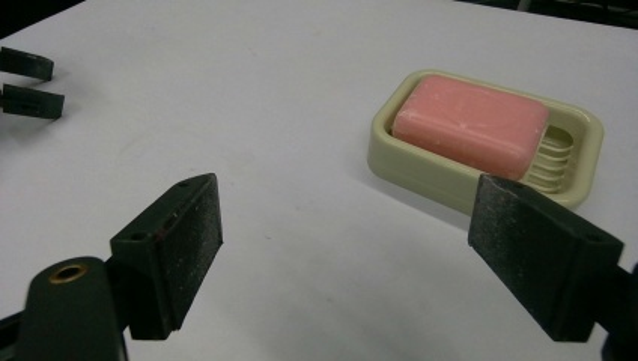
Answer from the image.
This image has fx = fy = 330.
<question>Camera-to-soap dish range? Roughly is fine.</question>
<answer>8 inches</answer>
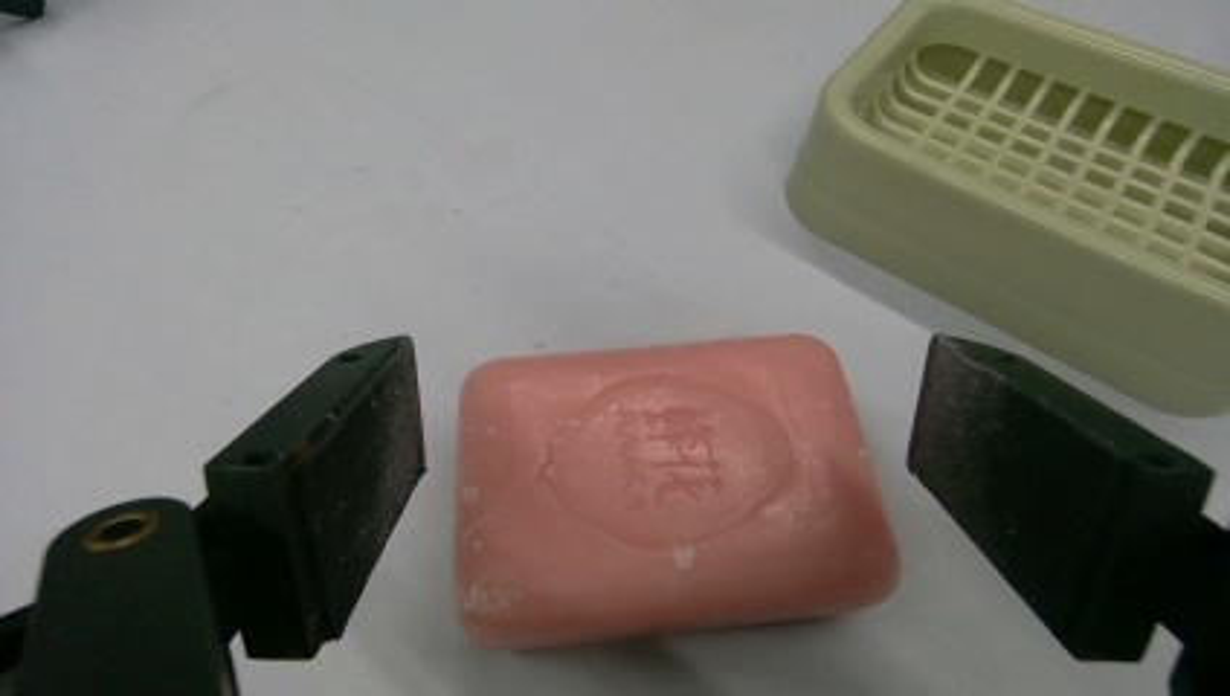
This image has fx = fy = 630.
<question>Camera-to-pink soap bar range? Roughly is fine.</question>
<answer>4 inches</answer>
